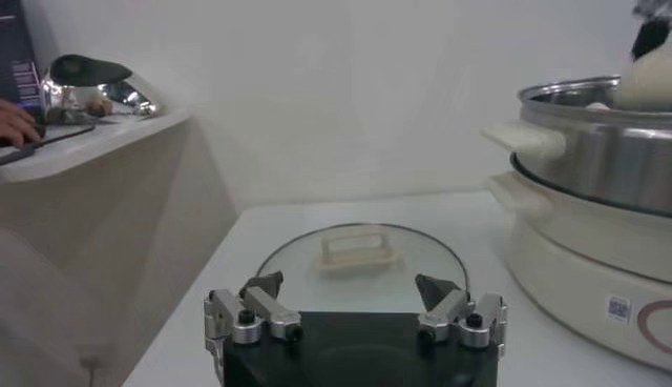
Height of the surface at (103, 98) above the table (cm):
24.0
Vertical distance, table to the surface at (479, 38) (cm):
27.2
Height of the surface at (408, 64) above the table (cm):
24.1
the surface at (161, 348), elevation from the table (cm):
0.0
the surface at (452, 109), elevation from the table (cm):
15.8
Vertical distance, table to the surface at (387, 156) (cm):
7.9
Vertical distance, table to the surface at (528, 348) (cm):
0.0
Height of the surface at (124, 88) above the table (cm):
25.2
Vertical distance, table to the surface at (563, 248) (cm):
8.6
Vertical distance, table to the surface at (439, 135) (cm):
11.2
